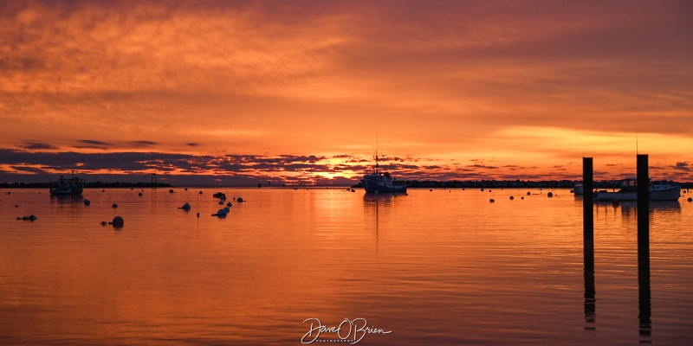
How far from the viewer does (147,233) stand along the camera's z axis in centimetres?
4966

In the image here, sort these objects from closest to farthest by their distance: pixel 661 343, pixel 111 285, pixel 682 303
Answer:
1. pixel 661 343
2. pixel 682 303
3. pixel 111 285

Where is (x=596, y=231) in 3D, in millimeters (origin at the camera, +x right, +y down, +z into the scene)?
(18573, 4346, 51375)

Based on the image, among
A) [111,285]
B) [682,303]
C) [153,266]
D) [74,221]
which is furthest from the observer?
[74,221]

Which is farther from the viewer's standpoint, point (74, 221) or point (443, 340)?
point (74, 221)

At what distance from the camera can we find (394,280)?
85.7ft

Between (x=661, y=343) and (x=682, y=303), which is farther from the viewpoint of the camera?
(x=682, y=303)

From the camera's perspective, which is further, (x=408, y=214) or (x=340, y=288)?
(x=408, y=214)

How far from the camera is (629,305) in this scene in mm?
21109

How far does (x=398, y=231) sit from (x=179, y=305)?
31.1 metres

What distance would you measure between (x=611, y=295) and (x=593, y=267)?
6963 mm

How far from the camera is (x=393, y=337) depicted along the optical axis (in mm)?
17219

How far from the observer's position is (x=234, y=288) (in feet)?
81.0

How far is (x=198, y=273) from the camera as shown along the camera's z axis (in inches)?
1120

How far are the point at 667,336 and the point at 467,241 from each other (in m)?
25.1

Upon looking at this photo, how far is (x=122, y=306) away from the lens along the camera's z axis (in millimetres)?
21391

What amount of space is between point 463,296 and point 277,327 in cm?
713

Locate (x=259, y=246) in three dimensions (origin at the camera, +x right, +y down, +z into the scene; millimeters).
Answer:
(-5061, 4255, 40188)

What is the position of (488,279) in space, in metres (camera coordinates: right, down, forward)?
(5.40, 4.06, 26.22)

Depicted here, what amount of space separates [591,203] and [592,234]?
1.78 metres

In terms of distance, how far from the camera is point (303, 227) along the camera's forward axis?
57.5 m

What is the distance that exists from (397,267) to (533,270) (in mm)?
5707

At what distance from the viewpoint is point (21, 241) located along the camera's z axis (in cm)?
4294
